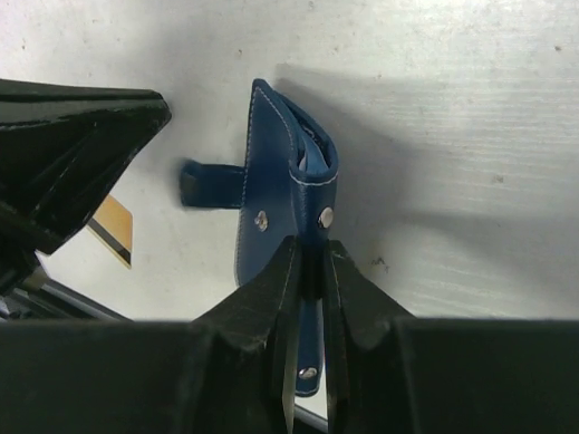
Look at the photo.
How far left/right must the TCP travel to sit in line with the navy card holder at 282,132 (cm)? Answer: 1.0 left
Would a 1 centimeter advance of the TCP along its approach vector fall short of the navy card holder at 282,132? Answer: Yes
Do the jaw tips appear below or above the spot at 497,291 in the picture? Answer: Above
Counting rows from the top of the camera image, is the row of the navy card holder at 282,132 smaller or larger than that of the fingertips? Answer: Smaller
